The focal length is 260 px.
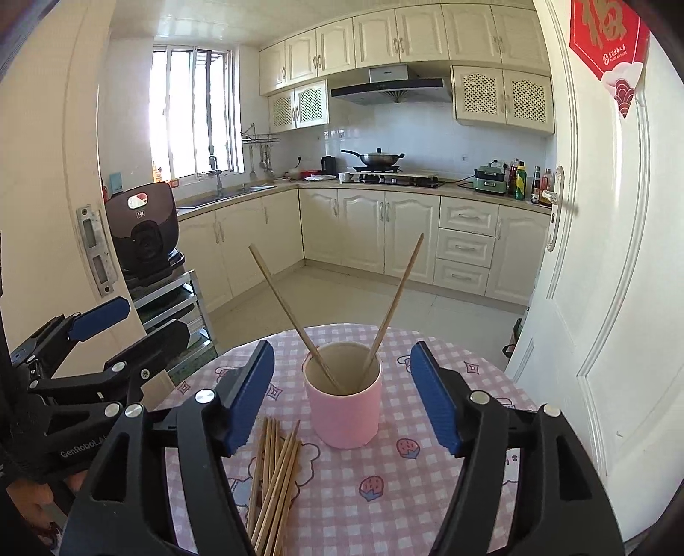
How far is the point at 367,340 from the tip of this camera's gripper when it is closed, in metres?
0.321

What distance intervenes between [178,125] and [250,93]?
817 millimetres

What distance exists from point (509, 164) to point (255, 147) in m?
2.304

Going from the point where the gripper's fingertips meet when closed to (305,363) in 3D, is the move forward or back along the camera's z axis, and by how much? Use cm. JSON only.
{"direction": "forward", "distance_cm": 12.5}

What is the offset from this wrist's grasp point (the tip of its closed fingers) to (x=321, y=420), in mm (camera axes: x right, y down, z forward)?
(-22, 111, 117)

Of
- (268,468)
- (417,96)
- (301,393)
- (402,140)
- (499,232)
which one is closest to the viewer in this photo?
(268,468)

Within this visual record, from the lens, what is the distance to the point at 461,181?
1886 millimetres

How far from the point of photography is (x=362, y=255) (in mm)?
2108

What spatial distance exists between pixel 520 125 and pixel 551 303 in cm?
148.2

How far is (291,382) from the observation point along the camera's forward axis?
1.191ft

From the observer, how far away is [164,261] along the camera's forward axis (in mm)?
760

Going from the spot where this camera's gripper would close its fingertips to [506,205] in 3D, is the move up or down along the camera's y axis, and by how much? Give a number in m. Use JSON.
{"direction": "up", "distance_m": 0.488}

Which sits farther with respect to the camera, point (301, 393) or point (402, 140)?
point (402, 140)

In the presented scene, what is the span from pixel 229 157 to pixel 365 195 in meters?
1.383

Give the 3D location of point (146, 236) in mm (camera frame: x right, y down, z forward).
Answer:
(-616, -132, 665)

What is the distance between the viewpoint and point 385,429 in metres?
0.284

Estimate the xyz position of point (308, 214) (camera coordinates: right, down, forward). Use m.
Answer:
(-0.276, -0.546, 2.210)

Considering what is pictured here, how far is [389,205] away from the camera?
1.809m

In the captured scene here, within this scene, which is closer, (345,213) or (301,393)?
(301,393)

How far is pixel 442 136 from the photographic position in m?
1.832

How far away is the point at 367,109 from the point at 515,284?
191.6cm

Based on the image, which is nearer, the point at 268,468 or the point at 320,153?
the point at 268,468

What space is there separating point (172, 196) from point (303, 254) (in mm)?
1714

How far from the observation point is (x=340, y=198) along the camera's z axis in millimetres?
1989

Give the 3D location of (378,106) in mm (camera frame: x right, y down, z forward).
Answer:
(335, -1537, 1986)

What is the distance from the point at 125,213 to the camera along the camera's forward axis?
22.97 inches

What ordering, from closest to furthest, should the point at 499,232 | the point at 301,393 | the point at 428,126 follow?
the point at 301,393 → the point at 499,232 → the point at 428,126
